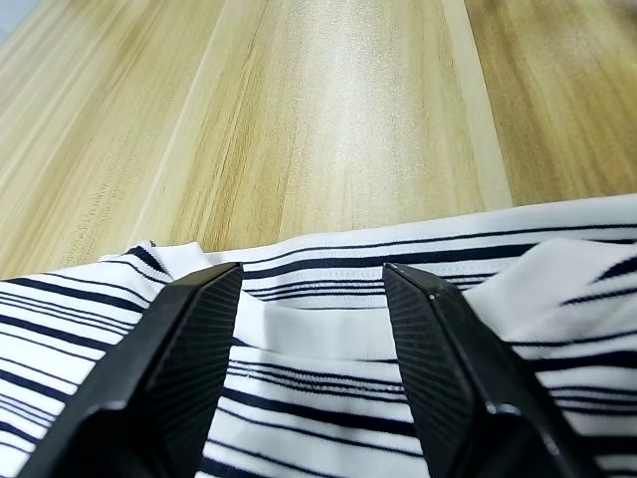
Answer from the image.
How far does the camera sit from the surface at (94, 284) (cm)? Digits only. 15.8
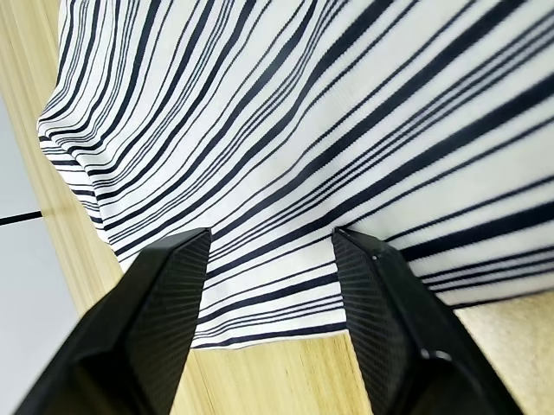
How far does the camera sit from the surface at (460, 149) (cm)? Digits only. 7.1
